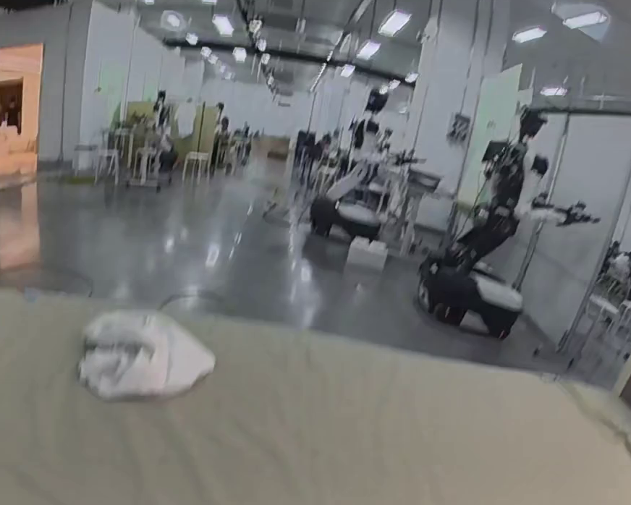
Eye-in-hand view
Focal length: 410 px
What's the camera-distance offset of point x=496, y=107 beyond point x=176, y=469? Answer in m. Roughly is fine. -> 3.4
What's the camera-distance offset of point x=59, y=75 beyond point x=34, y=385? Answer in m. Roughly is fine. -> 4.9
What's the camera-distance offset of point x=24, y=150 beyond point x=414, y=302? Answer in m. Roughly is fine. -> 2.7
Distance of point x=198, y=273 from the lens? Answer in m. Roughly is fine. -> 2.6
